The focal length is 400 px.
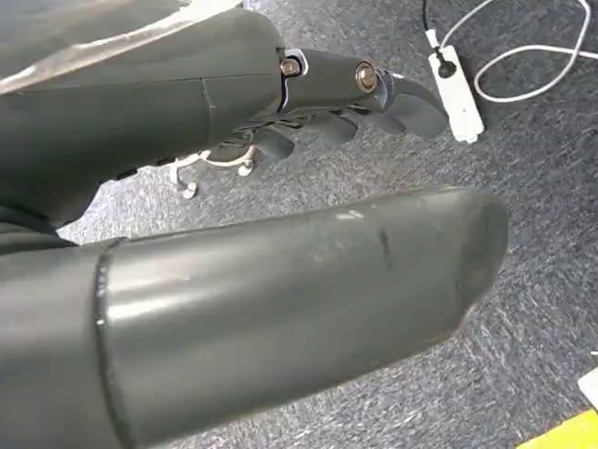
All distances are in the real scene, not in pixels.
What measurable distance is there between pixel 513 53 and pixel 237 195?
27.40 inches

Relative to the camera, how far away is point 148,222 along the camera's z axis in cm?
120.3

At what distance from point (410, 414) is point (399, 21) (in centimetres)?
88.1

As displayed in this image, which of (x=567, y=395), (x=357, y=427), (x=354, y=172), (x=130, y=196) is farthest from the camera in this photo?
(x=130, y=196)

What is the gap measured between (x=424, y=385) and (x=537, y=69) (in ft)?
2.000

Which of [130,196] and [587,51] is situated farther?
[130,196]

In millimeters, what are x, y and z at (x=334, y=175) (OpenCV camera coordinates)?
(82, -110, 894)

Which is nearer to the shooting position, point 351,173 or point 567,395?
point 567,395

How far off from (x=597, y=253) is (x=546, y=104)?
0.959 ft

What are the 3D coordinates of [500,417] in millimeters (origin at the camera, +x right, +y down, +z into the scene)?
(277, 266, 524)

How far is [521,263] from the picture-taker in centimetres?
59.1

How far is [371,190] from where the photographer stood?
32.22 inches

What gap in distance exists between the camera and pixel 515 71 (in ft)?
2.421

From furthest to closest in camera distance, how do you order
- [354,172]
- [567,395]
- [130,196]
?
[130,196] → [354,172] → [567,395]

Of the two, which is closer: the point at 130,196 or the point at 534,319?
the point at 534,319

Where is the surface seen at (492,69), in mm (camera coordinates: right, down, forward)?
(388, -310, 766)

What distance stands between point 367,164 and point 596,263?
1.516 ft

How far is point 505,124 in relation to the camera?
70.6 centimetres

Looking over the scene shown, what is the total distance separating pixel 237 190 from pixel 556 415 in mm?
817

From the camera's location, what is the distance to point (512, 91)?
0.724m

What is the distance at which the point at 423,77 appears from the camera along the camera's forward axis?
0.861 metres

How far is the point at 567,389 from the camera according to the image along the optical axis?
0.494 m

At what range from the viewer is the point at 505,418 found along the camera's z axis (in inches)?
20.50
